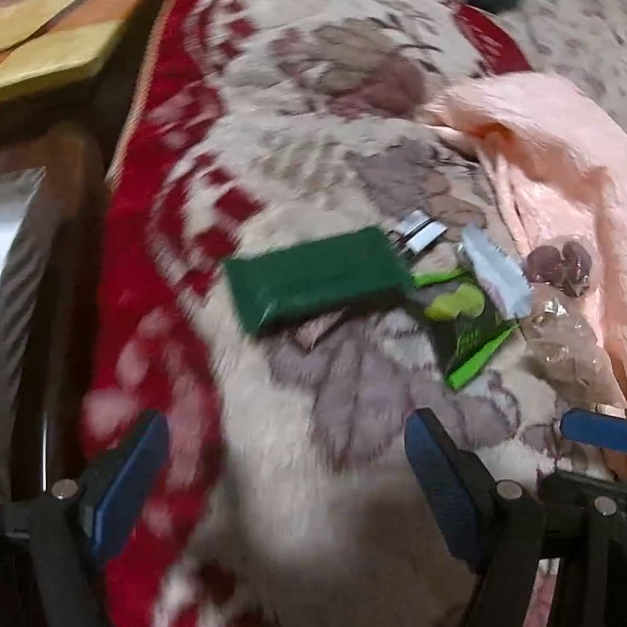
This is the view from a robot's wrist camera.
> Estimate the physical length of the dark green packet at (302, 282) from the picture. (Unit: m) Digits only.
0.093
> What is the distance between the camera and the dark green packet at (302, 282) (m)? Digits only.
0.186
